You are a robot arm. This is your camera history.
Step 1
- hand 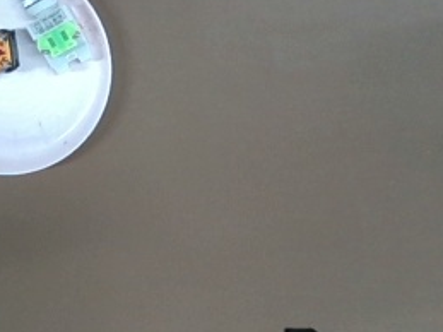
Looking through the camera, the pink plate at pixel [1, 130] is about 56.1 centimeters away.
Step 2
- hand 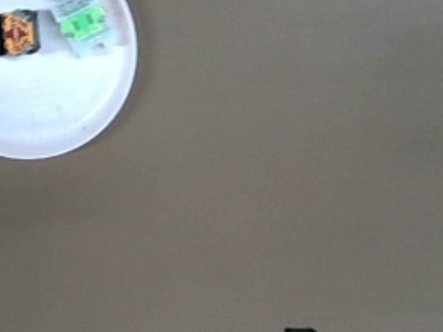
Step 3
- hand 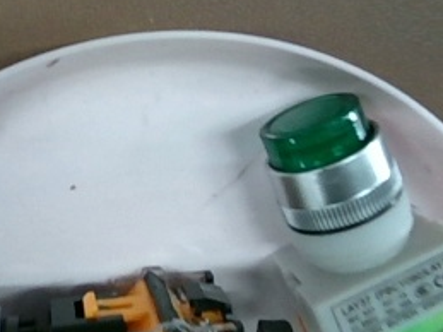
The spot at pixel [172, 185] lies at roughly 16.3 centimeters from the camera.
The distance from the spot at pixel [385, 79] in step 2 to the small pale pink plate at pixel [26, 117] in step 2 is 30.4 centimeters.
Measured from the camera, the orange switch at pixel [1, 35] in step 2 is 50.0 centimeters away.
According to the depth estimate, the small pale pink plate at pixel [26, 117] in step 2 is 55.1 centimeters from the camera.
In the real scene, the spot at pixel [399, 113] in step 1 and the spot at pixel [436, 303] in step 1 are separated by 18.0 centimeters, point to point.
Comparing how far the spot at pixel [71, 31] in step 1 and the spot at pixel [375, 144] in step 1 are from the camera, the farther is the spot at pixel [375, 144] in step 1.
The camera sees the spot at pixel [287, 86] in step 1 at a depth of 57.5 centimeters.
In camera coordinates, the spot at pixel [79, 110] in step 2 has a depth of 55.2 centimeters.
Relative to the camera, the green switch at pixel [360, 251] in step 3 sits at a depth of 14.9 centimeters.
